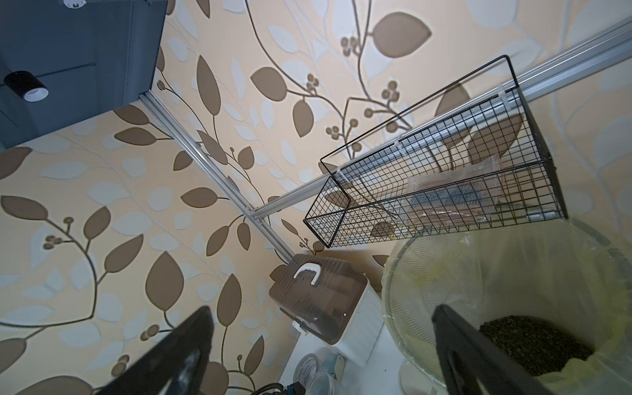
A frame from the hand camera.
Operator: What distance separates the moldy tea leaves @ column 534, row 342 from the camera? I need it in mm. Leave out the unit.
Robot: 390
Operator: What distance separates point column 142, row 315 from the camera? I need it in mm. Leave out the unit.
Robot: 642
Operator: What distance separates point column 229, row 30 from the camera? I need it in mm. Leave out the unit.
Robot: 489
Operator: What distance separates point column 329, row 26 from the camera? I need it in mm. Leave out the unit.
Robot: 389
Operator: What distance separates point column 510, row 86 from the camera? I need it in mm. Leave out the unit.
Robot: 314
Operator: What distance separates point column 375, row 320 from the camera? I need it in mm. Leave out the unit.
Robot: 637
